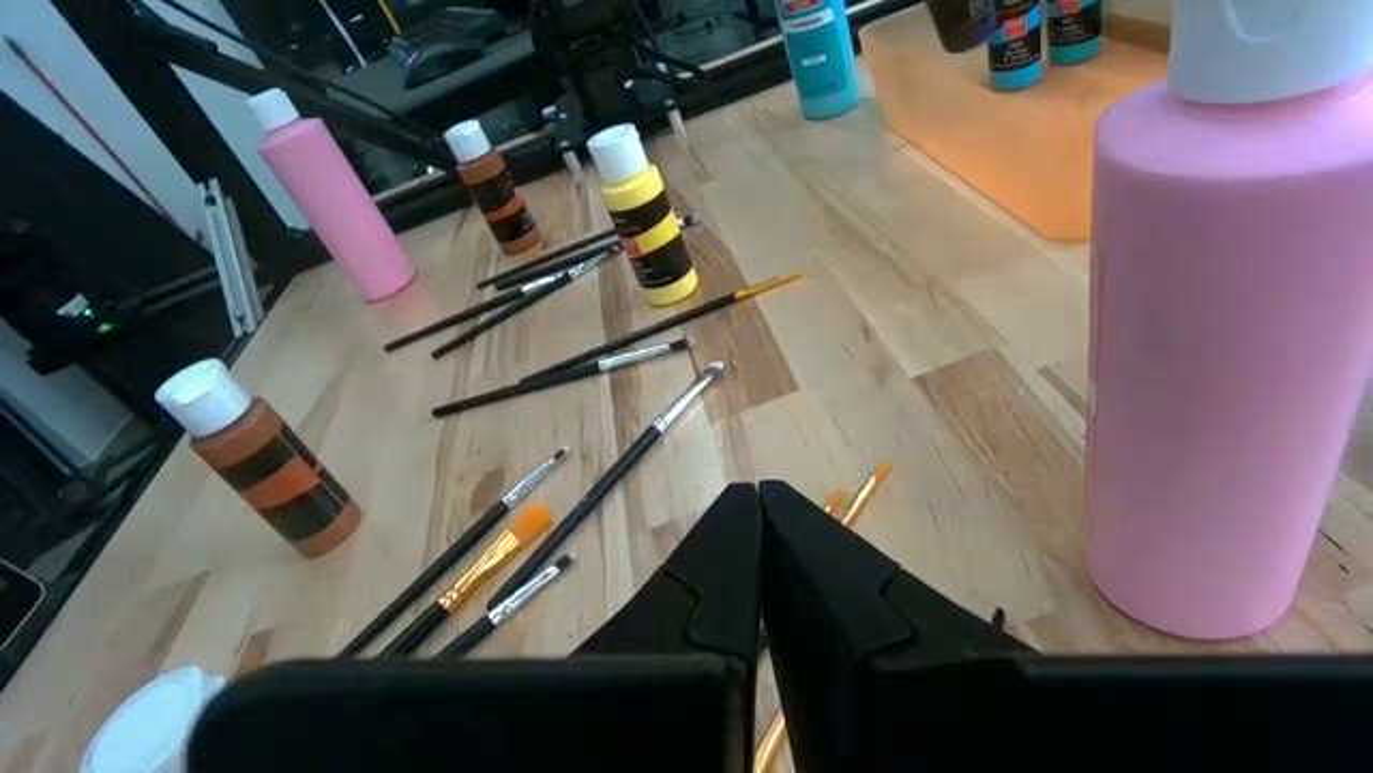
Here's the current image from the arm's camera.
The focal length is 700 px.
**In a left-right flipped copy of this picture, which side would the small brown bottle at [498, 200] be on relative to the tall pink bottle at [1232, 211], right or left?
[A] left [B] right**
[B]

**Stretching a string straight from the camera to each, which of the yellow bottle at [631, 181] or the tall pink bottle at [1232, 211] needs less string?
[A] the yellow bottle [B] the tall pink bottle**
[B]

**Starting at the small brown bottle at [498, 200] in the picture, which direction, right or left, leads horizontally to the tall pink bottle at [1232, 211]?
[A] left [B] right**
[B]

